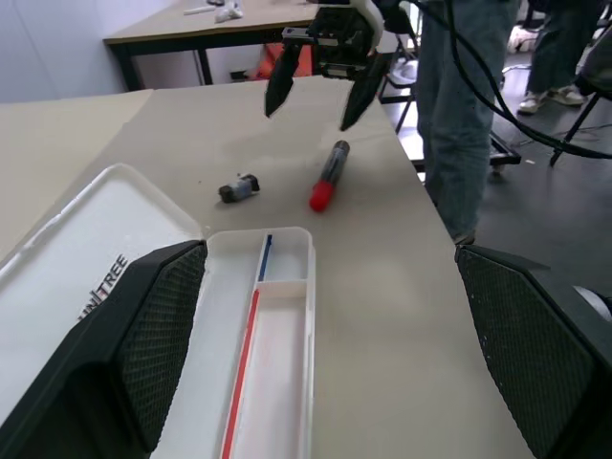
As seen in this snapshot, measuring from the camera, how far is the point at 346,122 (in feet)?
1.072

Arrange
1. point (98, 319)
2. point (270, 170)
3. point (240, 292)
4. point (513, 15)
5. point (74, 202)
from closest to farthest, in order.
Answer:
point (98, 319) < point (74, 202) < point (240, 292) < point (270, 170) < point (513, 15)

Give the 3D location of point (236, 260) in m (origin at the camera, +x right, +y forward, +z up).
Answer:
(-0.054, 0.300, -0.023)

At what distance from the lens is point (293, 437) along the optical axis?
192mm

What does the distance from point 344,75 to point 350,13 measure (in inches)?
2.02

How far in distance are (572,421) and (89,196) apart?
0.233 meters

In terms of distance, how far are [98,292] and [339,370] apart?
142mm

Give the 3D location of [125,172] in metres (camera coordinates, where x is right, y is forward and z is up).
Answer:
(-0.118, 0.246, 0.039)

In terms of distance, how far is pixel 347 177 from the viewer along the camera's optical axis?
40.5 cm

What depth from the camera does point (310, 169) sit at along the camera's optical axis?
42.3 cm

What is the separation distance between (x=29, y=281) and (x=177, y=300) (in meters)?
0.132

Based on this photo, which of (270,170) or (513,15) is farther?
(513,15)

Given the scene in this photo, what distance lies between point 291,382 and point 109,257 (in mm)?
126

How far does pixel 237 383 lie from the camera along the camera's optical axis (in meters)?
0.215

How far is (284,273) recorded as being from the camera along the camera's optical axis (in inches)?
11.34

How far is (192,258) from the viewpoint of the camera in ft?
0.302

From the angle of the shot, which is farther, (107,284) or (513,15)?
(513,15)

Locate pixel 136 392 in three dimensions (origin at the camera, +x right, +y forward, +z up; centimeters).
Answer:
(-2.8, 6.2, -2.7)

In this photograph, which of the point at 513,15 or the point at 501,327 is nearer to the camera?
the point at 501,327

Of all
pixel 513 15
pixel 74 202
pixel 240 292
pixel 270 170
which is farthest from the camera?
pixel 513 15

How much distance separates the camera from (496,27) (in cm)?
77.2

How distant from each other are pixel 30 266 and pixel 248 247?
0.162 meters

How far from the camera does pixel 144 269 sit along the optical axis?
0.074 metres
